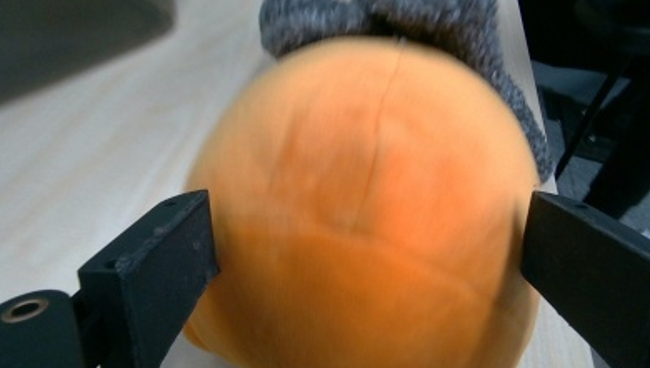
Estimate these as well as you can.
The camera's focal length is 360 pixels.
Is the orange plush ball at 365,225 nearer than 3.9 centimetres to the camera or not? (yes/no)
No.

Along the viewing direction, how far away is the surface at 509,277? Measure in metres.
0.093 metres.

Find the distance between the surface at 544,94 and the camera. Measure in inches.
53.4 inches.

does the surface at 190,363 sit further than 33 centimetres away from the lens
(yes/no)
No.

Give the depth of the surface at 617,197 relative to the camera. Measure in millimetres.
440 millimetres.

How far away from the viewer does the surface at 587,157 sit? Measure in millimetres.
1178 millimetres.

